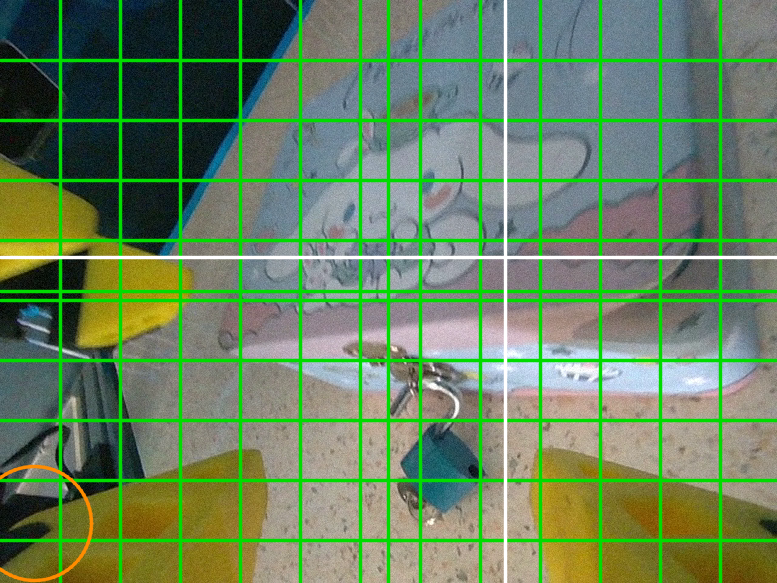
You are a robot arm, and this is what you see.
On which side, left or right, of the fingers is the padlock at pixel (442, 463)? right
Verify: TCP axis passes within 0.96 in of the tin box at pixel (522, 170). Nope.
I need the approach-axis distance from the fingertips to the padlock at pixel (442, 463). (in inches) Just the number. 1.9
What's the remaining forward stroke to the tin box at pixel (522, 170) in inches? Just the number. 1.9
